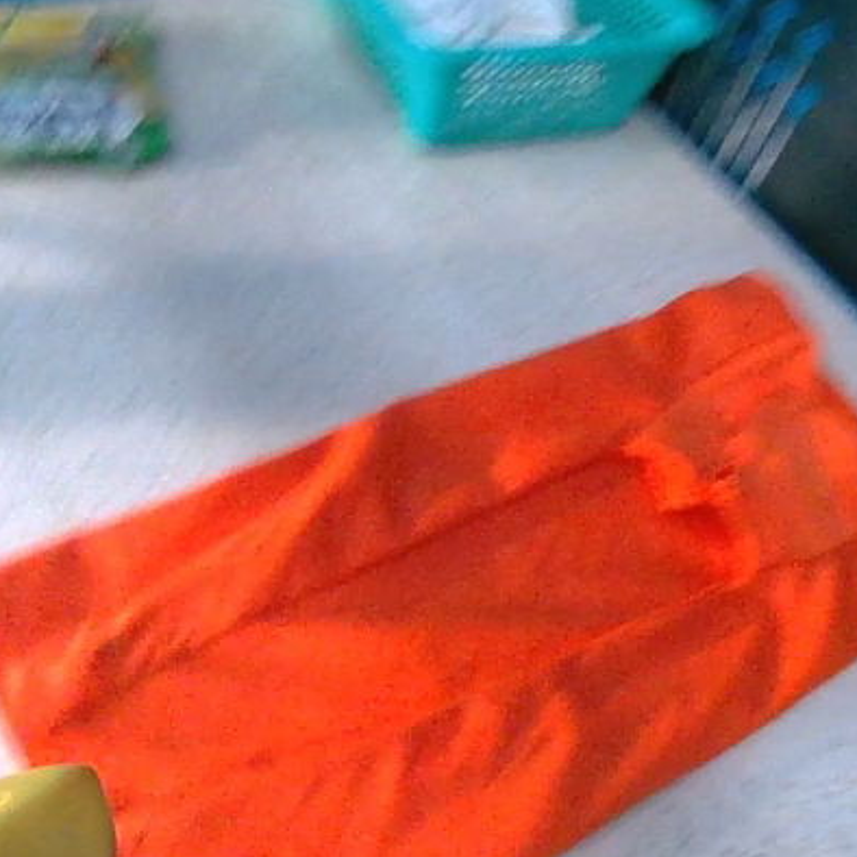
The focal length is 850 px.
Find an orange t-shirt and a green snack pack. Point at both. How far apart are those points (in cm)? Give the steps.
Orange t-shirt: pixel (357, 677), depth ~ 41.0 cm
Green snack pack: pixel (44, 85), depth ~ 55.6 cm
Offset across the image ~ 42.8 cm
Depth offset = 55.6 - 41.0 = 14.6 cm
Straight-line distance = sqrt(offset across the image**2 + depth offset**2) = sqrt(42.8**2 + 14.6**2) = 45.2 cm
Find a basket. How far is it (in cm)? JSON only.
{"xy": [464, 96], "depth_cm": 60.4}
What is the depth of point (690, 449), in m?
0.53
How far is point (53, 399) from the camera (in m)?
0.46
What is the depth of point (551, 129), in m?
0.68
